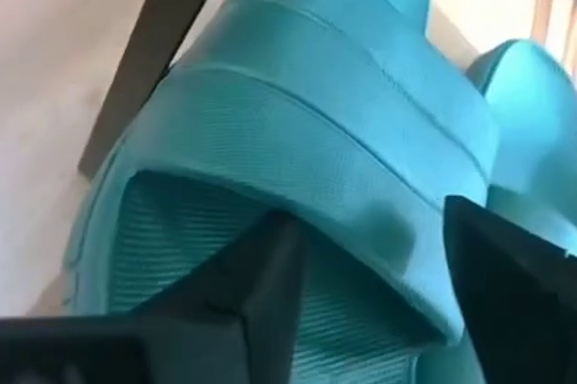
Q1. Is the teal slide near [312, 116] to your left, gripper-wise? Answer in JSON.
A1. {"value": true}

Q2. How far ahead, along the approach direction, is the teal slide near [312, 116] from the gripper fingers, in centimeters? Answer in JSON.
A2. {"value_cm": 0.6}

